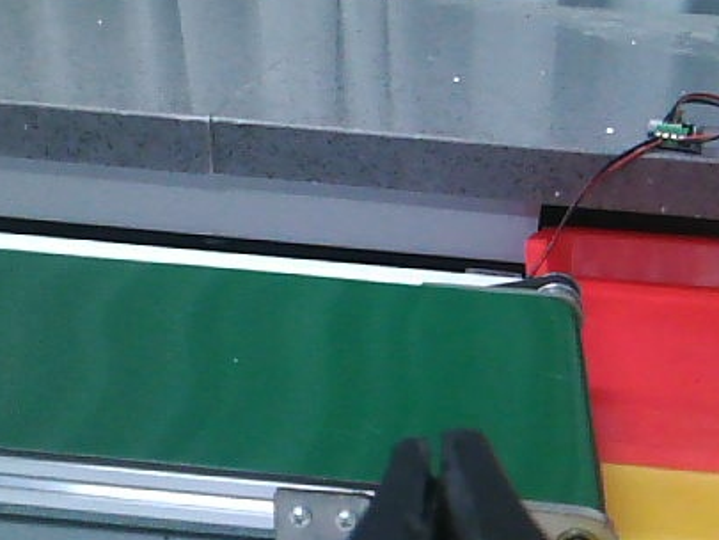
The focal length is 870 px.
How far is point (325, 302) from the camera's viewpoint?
408mm

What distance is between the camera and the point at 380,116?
1.967 ft

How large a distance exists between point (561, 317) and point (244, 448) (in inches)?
6.48

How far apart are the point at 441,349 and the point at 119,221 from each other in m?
0.340

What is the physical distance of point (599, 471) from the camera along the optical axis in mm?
304

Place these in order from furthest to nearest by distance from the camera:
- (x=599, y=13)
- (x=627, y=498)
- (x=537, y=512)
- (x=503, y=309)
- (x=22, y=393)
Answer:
(x=599, y=13) → (x=503, y=309) → (x=627, y=498) → (x=22, y=393) → (x=537, y=512)

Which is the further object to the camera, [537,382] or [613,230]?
[613,230]

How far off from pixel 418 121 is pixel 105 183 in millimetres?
220

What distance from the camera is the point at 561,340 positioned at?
380 millimetres

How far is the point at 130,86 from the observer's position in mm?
646

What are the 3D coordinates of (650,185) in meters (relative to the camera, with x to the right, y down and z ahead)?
(0.185, -0.054, 0.543)

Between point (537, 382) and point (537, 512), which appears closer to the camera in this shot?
point (537, 512)

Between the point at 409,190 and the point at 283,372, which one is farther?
the point at 409,190

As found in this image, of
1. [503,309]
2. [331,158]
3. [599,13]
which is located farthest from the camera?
[599,13]

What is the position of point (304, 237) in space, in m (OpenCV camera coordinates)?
(-0.038, -0.023, 0.619)

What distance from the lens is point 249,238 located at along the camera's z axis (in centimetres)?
62.6

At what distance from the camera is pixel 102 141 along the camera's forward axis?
60.0 centimetres

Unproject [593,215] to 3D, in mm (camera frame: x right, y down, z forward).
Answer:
(157, -36, 575)

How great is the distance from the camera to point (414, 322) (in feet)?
1.288

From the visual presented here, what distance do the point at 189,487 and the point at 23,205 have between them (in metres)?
0.402

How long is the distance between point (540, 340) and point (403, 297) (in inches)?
2.76

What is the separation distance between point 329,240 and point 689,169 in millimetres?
246

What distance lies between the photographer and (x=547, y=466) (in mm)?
303
